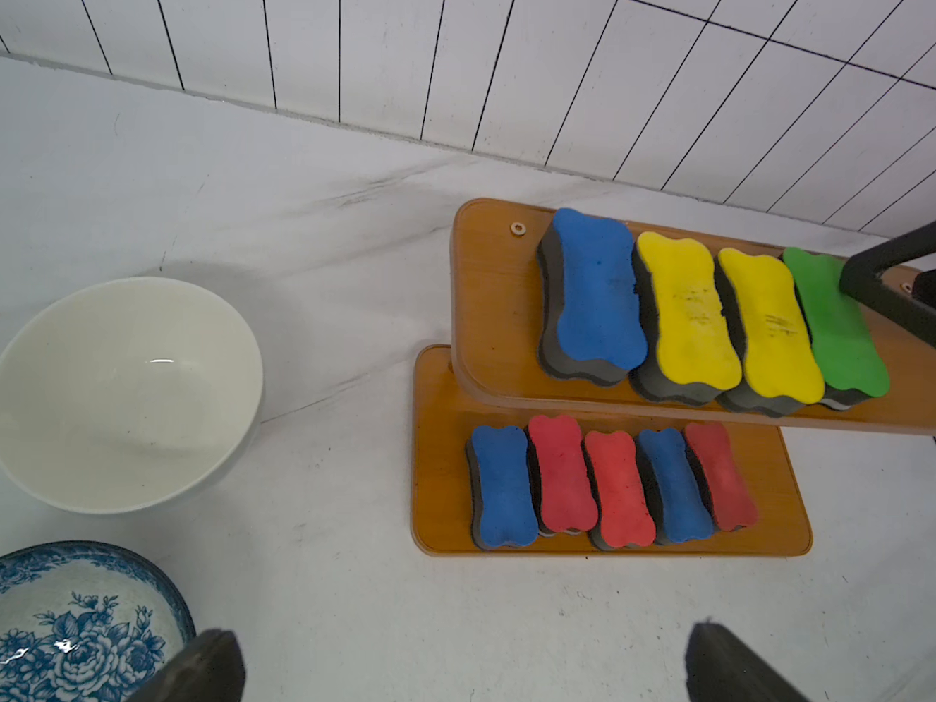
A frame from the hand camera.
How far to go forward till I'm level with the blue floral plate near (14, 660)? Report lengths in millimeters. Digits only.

76

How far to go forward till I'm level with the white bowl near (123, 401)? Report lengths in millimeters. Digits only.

183

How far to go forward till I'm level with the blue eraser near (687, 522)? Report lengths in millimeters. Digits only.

167

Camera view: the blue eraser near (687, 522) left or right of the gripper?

right

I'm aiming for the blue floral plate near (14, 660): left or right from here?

left

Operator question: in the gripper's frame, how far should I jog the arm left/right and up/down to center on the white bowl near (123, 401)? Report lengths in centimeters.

left by 19.4, down by 5.2

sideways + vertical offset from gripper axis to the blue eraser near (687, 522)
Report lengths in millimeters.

right by 150, down by 124

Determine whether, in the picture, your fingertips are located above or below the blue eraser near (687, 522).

below

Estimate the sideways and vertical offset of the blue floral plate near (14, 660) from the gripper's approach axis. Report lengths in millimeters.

left by 199, down by 117

